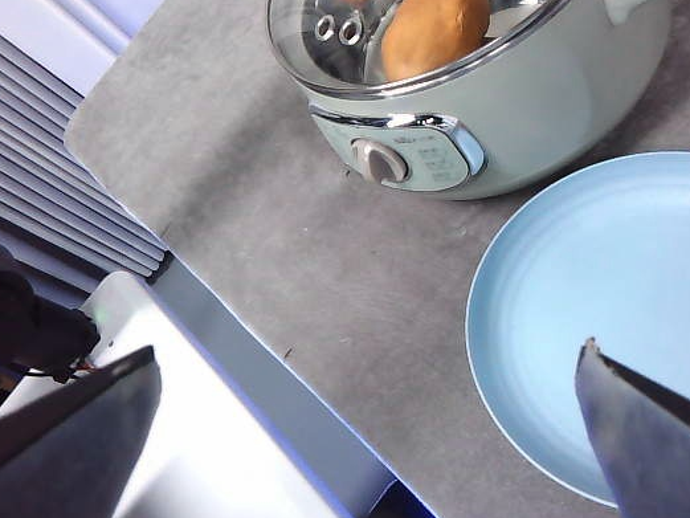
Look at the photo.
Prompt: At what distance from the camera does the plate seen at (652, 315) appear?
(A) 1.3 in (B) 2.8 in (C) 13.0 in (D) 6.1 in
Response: C

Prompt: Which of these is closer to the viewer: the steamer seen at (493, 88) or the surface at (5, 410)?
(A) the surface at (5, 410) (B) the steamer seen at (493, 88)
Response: B

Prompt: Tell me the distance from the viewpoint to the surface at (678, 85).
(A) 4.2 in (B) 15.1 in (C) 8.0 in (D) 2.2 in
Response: B

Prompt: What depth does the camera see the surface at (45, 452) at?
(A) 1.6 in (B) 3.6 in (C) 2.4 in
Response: B

